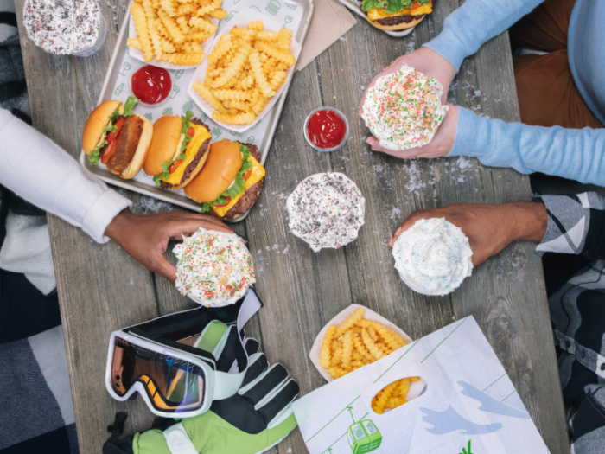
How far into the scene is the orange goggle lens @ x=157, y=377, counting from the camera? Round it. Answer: ~26 inches
